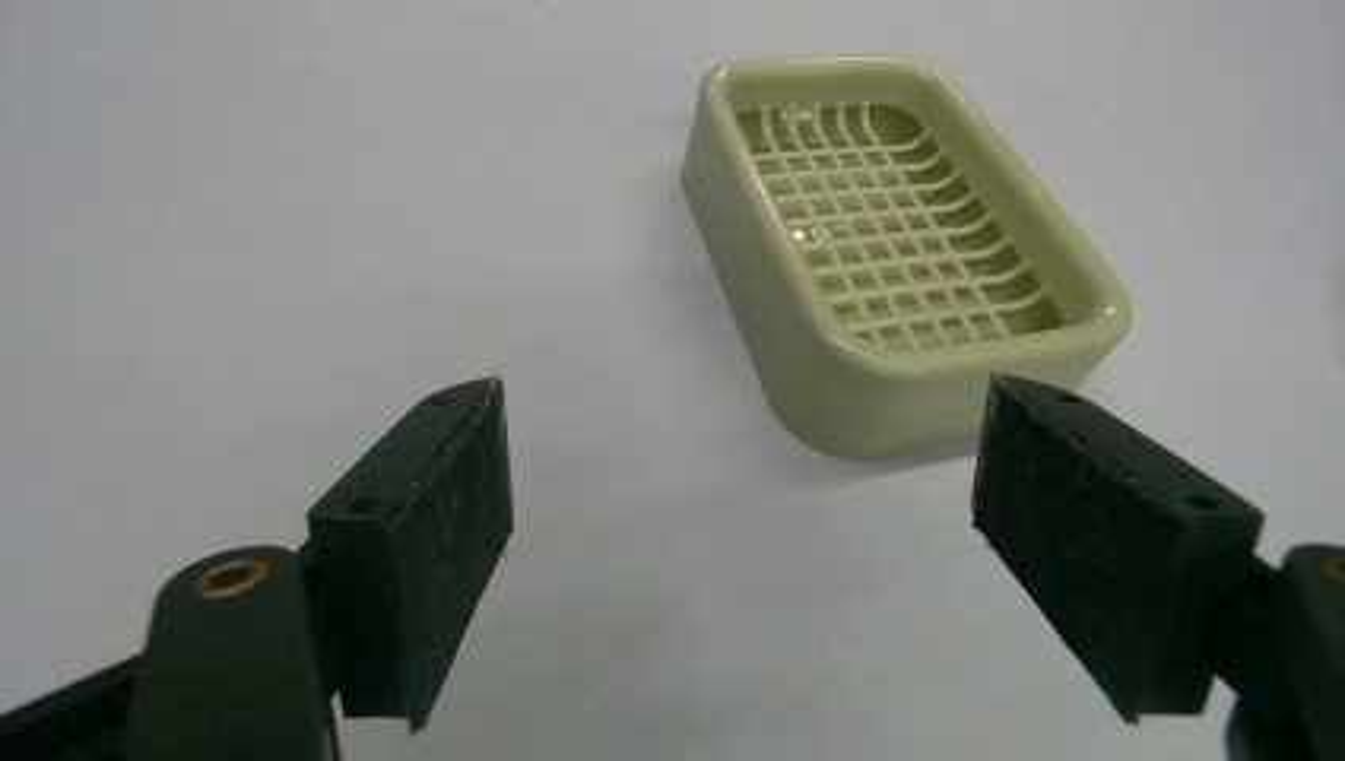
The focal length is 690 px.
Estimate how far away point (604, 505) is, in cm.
15.3
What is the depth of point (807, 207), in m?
0.193
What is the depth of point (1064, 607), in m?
0.082
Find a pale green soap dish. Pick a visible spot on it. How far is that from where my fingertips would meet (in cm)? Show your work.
Where the fingertips would meet: at (731, 426), depth ≈ 11.4 cm
Pale green soap dish: at (918, 277), depth ≈ 18.4 cm
Ahead = object depth - fingertip depth = 18.4 - 11.4 = 7.0 cm
Right of the fingertips ≈ 5.6 cm
Down from the fingertips ≈ -3.5 cm
Straight-line distance = sqrt(ahead^2 + right^2 + down^2) = sqrt(7.0^2 + 5.6^2 + (-3.5)^2) = 9.6 cm
